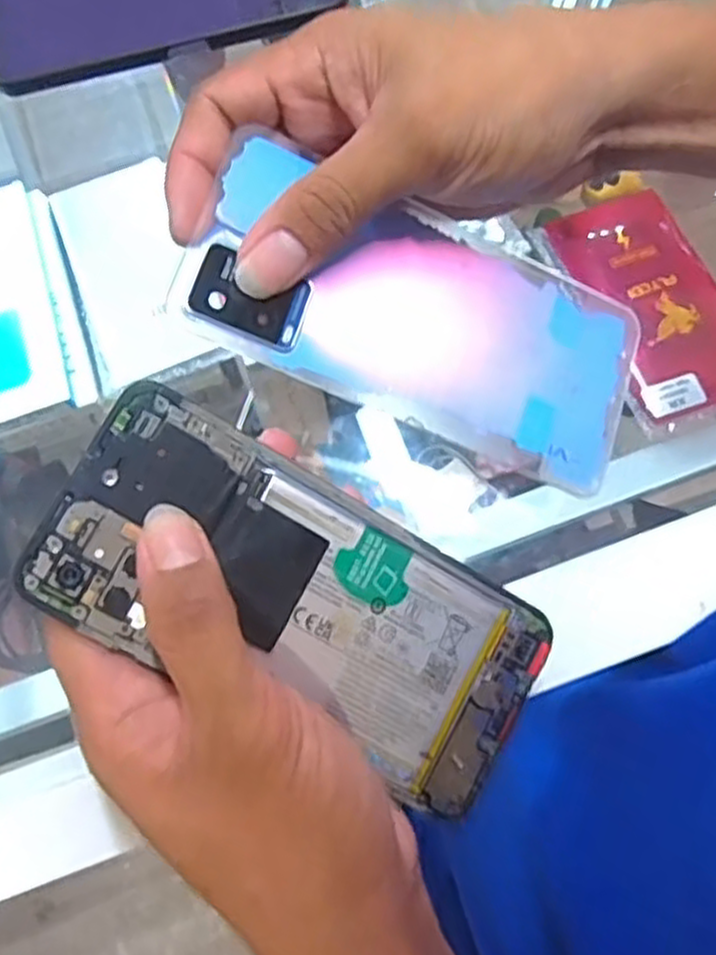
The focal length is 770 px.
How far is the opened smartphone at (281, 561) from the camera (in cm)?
23.6
